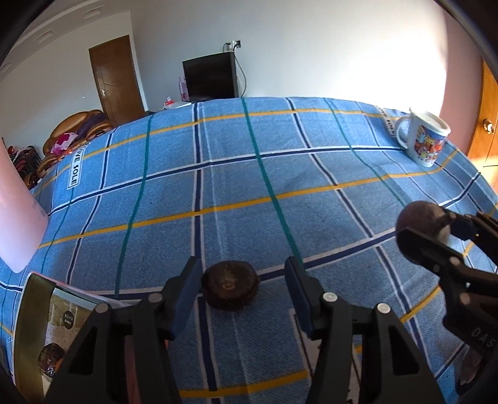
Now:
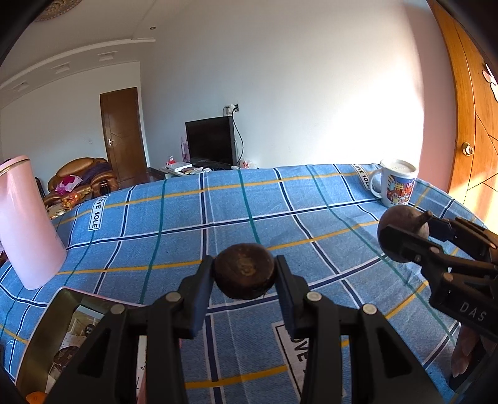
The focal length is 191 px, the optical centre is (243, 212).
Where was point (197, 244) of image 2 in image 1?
[189, 190]
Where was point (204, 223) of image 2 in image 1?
[199, 162]
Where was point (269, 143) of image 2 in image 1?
[274, 80]
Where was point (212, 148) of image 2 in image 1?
[212, 85]
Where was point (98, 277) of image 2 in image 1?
[74, 246]
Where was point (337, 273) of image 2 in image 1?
[370, 237]
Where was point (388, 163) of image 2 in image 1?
[418, 113]
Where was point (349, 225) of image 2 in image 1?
[377, 174]
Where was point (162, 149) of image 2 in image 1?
[159, 91]
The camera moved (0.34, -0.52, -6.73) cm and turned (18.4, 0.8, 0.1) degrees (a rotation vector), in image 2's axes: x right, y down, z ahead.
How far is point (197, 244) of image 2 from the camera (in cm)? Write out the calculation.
Same point in image 1: (189, 190)
Lens distortion: small
Corrected for the turn = (189, 190) rotated by (-18.4, -0.8, -0.1) degrees = (185, 252)
Shift in x = 185 - 197 = -12 px
Pixels from centre = 185 - 243 = -58 px
Depth = (focal length * move right - pixels from centre * move ahead) / shift = (191 * 0.34 - (-58) * (-6.73)) / (-12) = (64.94 - 390.34) / (-12) = -325.4 / (-12) = 27.1 cm
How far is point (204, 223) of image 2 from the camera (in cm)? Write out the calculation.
Same point in image 1: (199, 162)
Lens distortion: small
Corrected for the turn = (199, 162) rotated by (-18.4, -0.8, -0.1) degrees = (198, 224)
Shift in x = 198 - 204 = -6 px, too small to triangulate
Estimated depth ≈ 31.2 cm
